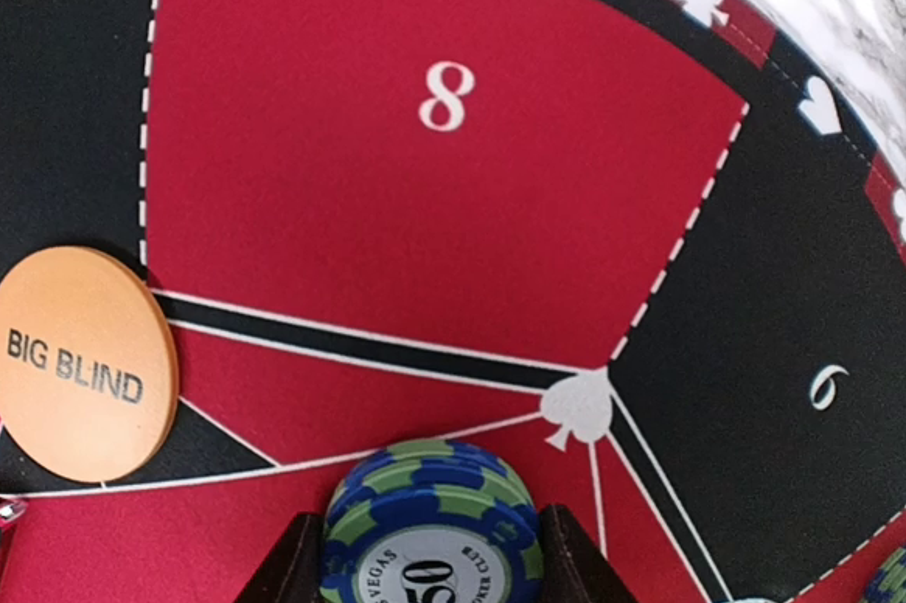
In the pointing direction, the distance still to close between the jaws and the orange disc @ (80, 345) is 1.3 cm.
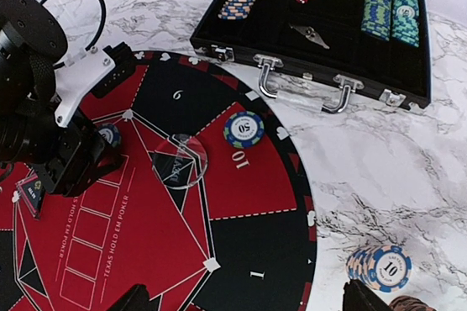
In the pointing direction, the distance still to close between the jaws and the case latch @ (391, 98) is 22.7 cm.
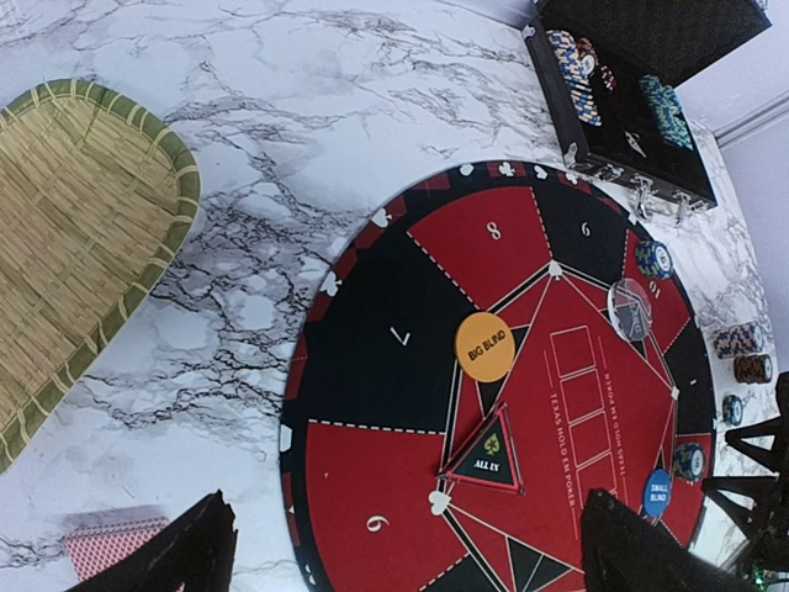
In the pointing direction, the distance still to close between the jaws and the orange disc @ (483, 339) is 18.7 cm.
